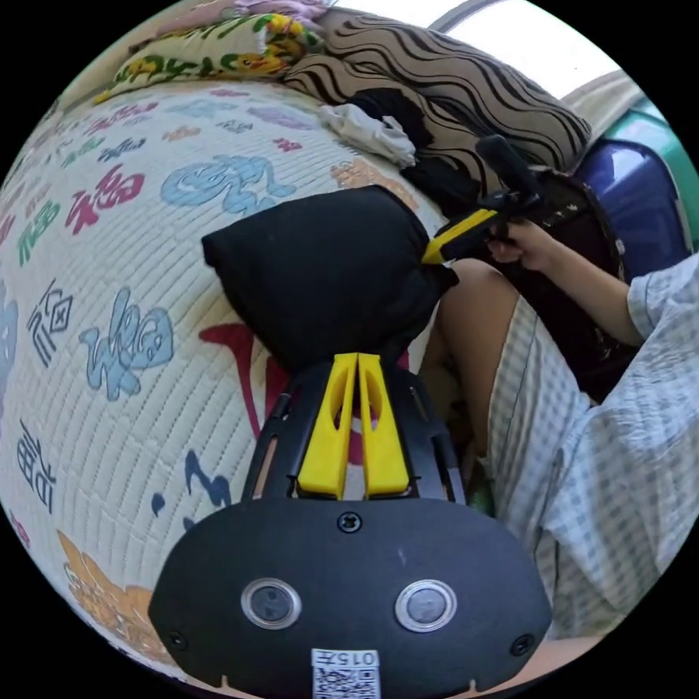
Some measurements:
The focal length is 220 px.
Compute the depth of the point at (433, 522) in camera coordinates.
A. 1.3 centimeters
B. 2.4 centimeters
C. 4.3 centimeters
C
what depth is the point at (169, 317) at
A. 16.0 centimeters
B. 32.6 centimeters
A
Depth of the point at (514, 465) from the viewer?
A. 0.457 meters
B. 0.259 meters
B
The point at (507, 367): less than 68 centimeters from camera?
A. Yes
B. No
A
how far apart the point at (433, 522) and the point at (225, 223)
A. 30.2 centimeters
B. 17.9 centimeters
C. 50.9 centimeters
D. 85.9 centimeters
A
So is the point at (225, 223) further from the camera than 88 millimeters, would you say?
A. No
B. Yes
B
